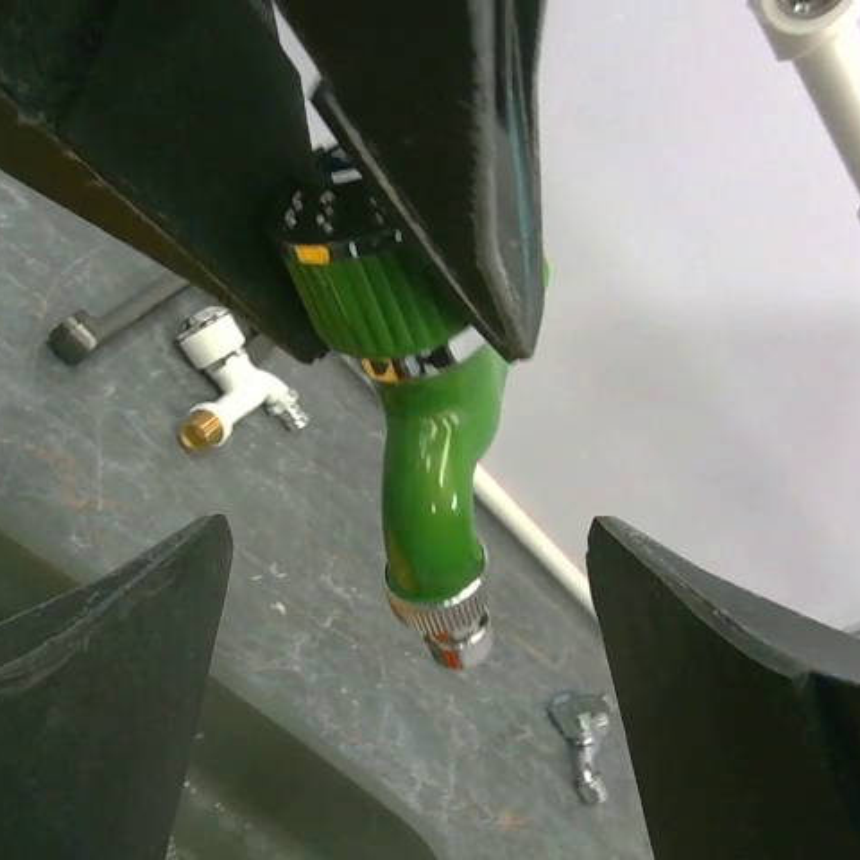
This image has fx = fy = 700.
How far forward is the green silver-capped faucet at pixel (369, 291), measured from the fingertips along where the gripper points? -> 0.9 cm.
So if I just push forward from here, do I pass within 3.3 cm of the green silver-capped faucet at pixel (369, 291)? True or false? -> False.
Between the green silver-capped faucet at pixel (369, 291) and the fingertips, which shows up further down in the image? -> The fingertips.
